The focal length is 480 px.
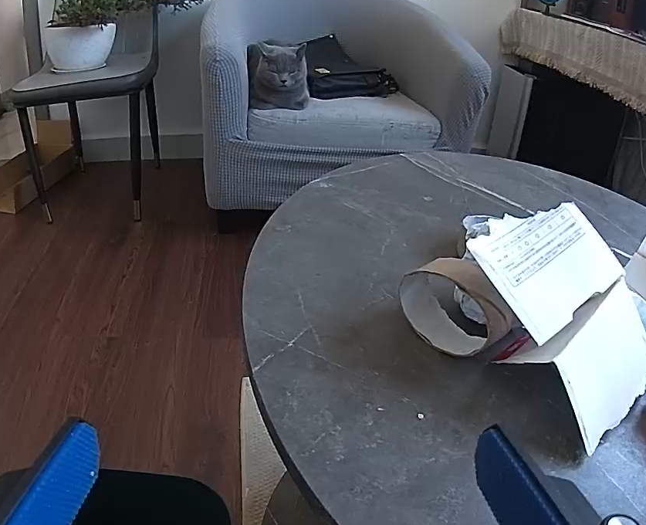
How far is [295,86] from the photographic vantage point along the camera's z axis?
103.0 centimetres

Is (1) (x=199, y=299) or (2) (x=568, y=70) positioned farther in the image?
(2) (x=568, y=70)

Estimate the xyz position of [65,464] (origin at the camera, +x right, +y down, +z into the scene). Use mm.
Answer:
(-56, 44, 86)

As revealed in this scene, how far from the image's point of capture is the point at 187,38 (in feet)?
4.790

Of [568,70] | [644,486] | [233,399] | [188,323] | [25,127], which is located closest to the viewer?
[644,486]

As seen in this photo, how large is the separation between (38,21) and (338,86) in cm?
115.0

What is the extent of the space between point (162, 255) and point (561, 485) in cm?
120.2

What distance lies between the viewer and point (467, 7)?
4.983 feet

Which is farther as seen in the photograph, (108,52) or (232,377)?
(108,52)

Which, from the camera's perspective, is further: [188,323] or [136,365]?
[188,323]

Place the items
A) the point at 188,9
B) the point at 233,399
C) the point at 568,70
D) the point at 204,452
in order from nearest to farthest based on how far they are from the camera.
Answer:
the point at 204,452, the point at 233,399, the point at 568,70, the point at 188,9

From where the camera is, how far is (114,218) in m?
1.330

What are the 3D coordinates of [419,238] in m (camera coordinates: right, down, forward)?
(0.066, -0.017, 0.321)

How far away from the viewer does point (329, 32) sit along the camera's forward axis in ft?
4.664

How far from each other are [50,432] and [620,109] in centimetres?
199.0

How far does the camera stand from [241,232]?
130.7 cm

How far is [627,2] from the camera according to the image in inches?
52.36

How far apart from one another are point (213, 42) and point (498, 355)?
3.112ft

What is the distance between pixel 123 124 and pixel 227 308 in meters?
1.003

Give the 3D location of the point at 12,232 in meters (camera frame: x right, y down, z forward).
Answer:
(-0.948, -0.108, 1.232)

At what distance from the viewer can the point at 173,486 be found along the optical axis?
400 millimetres

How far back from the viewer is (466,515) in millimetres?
155

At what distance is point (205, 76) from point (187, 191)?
23.03 inches
